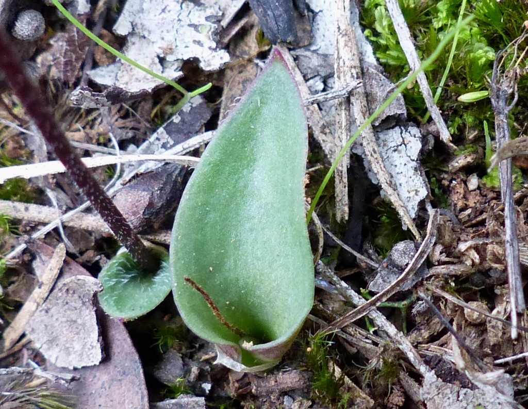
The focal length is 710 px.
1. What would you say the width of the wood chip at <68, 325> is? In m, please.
0.010m
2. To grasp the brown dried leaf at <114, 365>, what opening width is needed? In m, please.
0.013m
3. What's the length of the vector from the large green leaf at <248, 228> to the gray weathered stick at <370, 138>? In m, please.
0.025m
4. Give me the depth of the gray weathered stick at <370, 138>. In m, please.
0.106m
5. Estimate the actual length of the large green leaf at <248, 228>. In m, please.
0.042m
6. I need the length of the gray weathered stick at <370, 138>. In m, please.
0.033m
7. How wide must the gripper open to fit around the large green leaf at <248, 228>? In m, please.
0.018m
